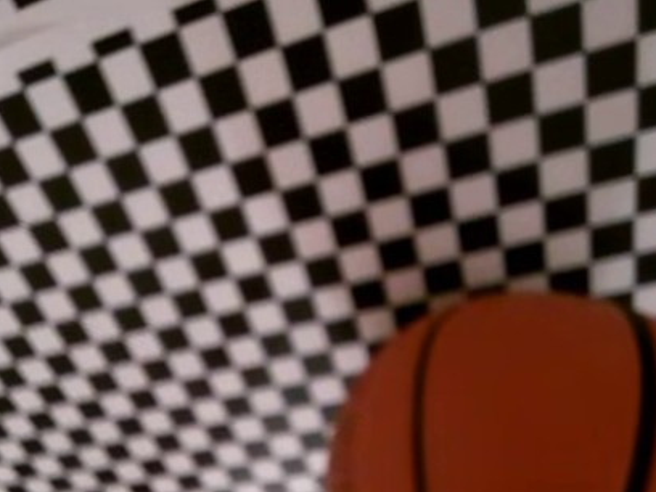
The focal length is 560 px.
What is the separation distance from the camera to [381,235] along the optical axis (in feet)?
0.306

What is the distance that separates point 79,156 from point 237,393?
0.054 meters

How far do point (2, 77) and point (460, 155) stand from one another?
0.225ft

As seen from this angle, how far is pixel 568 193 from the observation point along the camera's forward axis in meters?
0.090

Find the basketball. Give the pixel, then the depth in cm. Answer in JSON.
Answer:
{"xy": [563, 489], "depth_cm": 6.1}

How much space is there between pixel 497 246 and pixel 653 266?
2.5 centimetres

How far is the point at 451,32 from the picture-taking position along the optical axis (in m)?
0.080

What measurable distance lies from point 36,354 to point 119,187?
0.043 metres

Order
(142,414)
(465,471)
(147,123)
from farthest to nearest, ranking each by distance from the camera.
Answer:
(142,414) → (147,123) → (465,471)

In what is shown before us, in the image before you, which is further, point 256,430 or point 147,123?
point 256,430

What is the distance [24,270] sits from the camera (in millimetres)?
96

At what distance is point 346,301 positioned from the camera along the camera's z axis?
99 millimetres

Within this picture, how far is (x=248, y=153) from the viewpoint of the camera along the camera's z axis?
0.087 meters

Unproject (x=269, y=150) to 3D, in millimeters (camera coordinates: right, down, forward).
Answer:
(-9, -15, 86)

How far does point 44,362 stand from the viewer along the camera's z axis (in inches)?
4.19

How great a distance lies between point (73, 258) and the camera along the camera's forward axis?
95 mm

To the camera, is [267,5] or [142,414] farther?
[142,414]

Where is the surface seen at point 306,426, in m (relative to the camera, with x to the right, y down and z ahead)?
(-0.004, 0.038, 0.114)
